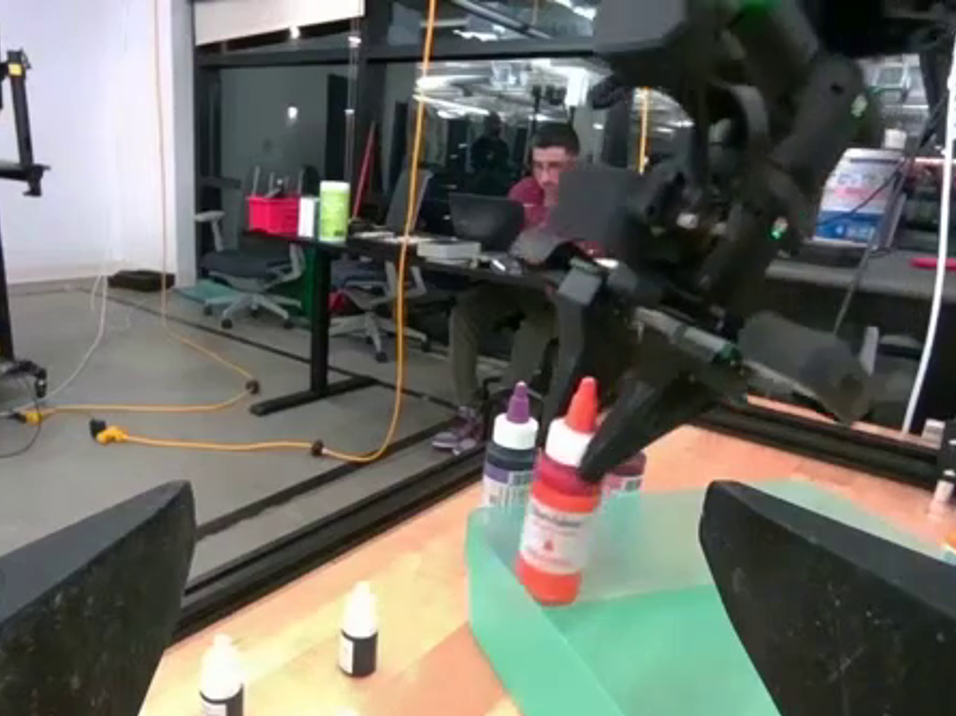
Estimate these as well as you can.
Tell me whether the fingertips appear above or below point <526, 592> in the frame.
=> above
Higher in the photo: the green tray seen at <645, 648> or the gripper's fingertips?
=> the gripper's fingertips
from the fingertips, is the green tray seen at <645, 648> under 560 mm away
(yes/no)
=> yes
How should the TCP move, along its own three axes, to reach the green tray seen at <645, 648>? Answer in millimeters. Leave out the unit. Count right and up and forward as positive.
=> 127, -204, 212
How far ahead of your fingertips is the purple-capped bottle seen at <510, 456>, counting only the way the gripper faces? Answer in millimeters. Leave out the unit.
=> 309
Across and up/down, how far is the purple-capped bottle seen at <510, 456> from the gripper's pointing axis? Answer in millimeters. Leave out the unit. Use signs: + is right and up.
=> 64, -134
